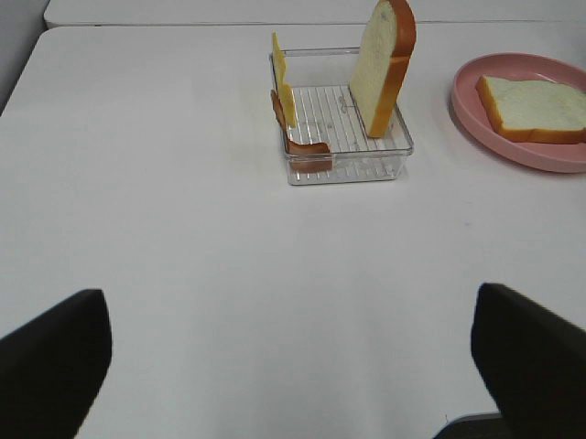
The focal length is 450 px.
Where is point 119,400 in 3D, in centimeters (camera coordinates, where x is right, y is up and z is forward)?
(-12.6, -14.7, 33.4)

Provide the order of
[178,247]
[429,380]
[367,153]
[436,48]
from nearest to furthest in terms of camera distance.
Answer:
[429,380]
[178,247]
[367,153]
[436,48]

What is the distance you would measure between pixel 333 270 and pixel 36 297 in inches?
10.09

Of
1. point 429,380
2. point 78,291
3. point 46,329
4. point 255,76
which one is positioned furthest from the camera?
point 255,76

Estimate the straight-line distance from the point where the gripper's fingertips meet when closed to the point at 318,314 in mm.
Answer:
273

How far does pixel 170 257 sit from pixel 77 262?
82mm

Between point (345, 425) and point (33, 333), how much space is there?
11.35 inches

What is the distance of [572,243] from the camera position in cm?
44.6

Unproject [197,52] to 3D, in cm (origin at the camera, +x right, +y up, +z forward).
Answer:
(-13.1, 20.6, 63.5)

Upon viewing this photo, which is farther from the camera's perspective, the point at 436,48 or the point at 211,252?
the point at 436,48

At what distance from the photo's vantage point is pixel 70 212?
0.445m

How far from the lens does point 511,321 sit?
0.103 metres

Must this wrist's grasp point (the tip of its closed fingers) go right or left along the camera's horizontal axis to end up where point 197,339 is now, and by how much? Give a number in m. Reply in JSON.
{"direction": "left", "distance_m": 0.076}

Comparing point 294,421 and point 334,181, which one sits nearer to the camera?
point 294,421

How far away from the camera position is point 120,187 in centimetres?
46.8

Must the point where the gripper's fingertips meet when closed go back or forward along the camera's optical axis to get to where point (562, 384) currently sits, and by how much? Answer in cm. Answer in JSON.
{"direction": "back", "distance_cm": 3.4}

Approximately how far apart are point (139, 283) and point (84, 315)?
0.307 m

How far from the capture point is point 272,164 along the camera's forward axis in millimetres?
502

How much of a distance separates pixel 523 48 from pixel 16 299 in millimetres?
717

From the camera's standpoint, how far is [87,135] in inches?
20.29

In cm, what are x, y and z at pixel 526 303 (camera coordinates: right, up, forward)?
(5.4, -2.4, 10.5)

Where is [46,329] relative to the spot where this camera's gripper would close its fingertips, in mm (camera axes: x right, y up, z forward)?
(-50, 5, -28)

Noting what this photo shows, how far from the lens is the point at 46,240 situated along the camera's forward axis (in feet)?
1.385

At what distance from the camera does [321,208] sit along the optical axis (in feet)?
1.516

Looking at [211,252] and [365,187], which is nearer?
[211,252]

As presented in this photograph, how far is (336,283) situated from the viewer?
1.329ft

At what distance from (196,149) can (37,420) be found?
43.8 centimetres
